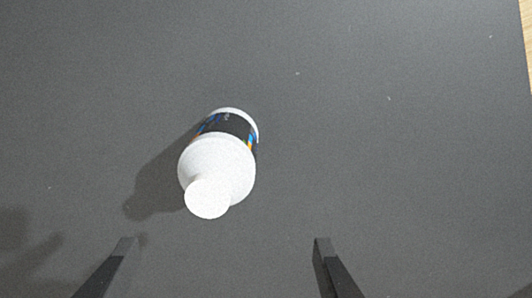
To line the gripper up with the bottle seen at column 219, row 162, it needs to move 0.01 metres left.
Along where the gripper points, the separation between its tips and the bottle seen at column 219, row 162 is 0.09 metres.
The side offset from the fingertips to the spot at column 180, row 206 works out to 0.07 metres left.
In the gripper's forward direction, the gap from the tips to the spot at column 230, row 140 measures 0.11 metres.
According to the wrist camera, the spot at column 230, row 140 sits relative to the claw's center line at 0.01 metres up.
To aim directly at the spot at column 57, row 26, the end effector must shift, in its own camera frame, up.
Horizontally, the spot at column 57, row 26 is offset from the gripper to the left.
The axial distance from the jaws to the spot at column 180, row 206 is 0.20 metres.
